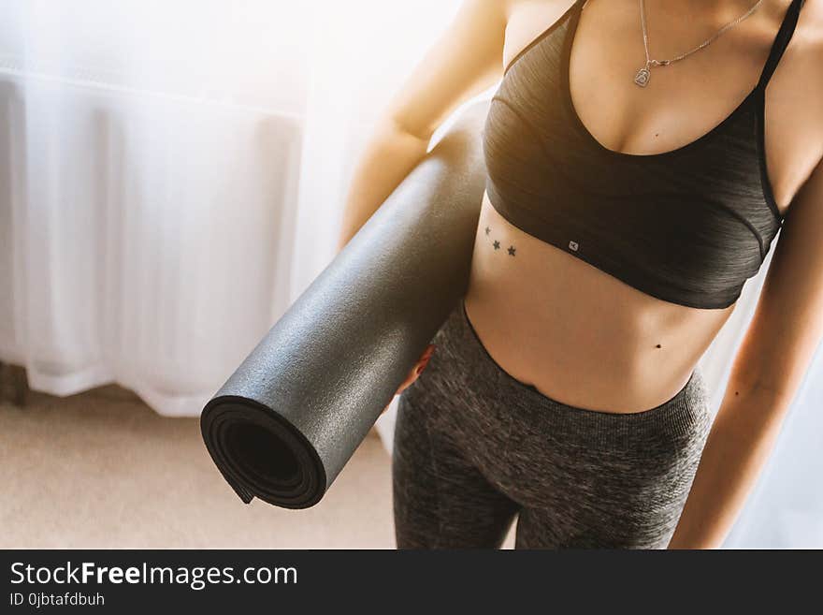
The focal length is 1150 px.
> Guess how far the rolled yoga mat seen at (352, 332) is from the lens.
114.9 centimetres
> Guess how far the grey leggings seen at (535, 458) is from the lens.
133.6 centimetres
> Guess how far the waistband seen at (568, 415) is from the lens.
131.4 centimetres
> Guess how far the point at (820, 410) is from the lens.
177.0 centimetres
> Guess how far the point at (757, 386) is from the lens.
125.4 centimetres
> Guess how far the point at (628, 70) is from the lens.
121.6 centimetres
